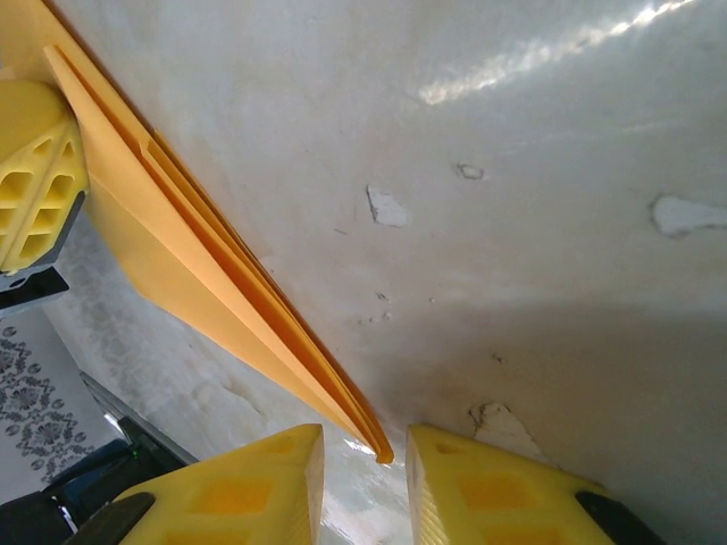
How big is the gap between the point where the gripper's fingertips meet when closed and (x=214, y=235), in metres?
0.061

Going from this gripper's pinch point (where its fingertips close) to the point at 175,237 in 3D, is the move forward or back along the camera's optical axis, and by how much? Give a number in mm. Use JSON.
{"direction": "forward", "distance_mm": 30}

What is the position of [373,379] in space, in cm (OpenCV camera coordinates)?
(0.2, 2.2, 9.4)

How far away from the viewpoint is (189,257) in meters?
0.123

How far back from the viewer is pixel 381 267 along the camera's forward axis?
0.076 m

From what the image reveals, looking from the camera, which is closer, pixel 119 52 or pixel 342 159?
pixel 342 159

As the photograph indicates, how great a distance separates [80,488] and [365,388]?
39.6 centimetres

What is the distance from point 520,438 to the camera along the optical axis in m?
0.072

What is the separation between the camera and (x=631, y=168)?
0.043 metres

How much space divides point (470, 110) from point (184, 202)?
3.24 inches

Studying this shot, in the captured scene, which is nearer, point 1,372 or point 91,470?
point 91,470

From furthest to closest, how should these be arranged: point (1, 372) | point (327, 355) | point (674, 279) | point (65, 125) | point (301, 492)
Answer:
point (1, 372)
point (65, 125)
point (327, 355)
point (301, 492)
point (674, 279)

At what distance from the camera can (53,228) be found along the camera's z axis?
16.2 cm

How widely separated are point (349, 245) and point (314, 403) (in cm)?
5.3

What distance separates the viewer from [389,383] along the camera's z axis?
0.091 m

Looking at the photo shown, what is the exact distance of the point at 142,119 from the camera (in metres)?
0.112

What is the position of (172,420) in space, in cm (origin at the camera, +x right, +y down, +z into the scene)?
(-12.6, 9.5, 29.3)

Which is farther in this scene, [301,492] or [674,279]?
[301,492]

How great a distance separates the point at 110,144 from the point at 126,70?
28 millimetres

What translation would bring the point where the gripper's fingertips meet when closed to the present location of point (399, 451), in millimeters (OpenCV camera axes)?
(7, 4, 8)

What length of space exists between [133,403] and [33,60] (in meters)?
0.314

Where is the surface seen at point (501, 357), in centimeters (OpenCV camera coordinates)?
(2.1, 1.2, 6.6)

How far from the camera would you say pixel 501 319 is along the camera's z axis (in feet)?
0.207

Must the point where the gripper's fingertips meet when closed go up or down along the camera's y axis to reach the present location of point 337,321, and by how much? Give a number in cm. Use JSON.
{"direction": "up", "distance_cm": 2.6}

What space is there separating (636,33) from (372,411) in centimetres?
8.4

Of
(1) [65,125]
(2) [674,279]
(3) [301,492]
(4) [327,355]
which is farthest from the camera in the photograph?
(1) [65,125]

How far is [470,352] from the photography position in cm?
7.1
